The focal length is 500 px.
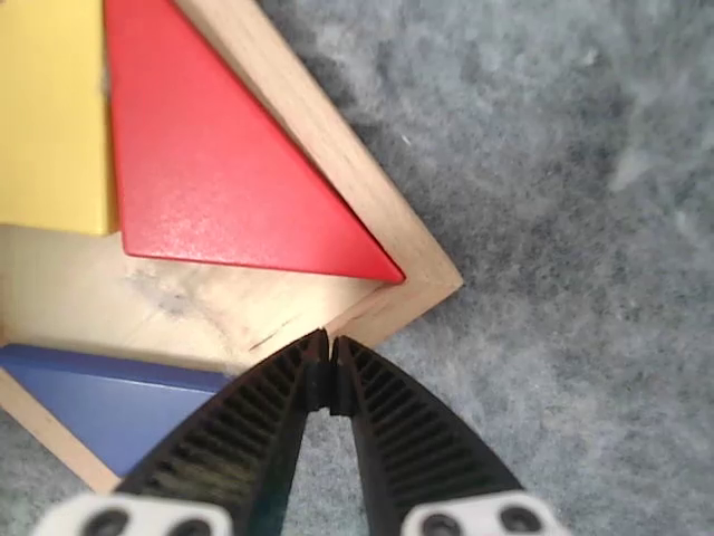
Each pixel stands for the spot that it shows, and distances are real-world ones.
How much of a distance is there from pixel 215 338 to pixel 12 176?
0.204 ft

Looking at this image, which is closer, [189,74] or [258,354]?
[189,74]

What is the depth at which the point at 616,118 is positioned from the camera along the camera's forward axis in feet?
0.387

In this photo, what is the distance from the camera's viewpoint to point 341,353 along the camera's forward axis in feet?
0.388

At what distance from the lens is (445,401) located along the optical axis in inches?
5.61

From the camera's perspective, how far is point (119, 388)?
0.139 m

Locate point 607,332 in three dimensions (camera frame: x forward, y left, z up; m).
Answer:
(0.134, -0.064, -0.017)

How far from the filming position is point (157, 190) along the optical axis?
0.118 meters

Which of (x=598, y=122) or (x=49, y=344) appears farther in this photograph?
(x=49, y=344)

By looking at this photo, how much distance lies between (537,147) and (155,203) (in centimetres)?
9.1

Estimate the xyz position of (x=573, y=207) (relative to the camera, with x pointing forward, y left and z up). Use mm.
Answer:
(125, -51, 15)

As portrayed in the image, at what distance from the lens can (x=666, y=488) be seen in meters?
0.148

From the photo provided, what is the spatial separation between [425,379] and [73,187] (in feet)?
0.332

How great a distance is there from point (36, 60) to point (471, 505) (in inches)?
4.91

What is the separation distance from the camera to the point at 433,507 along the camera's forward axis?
7.6 centimetres

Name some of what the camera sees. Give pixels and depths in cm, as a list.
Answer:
- red triangle (213, 169): 11.6 cm

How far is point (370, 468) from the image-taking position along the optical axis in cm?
8.8

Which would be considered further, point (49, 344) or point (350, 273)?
point (49, 344)
